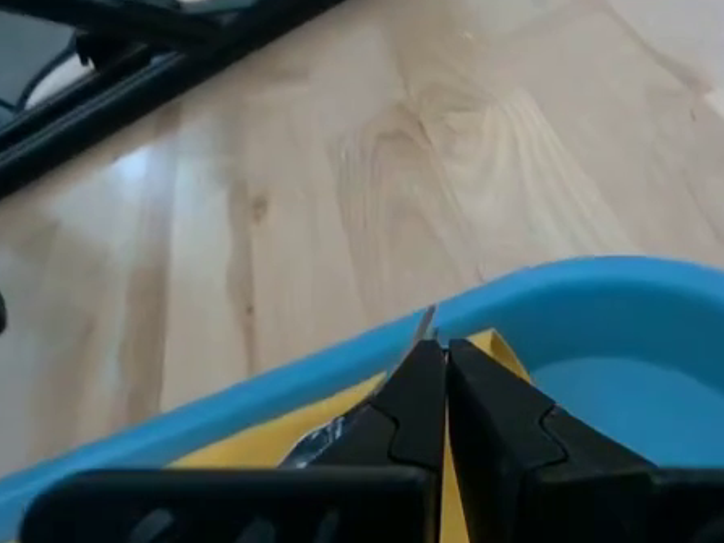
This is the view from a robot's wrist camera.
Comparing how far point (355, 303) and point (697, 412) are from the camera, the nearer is point (697, 412).
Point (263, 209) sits 254 millimetres from the camera.
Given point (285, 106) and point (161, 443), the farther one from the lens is point (285, 106).
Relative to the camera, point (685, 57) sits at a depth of 187 millimetres.
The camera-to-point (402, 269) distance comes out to 196 millimetres.
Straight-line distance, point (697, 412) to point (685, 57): 136 millimetres.
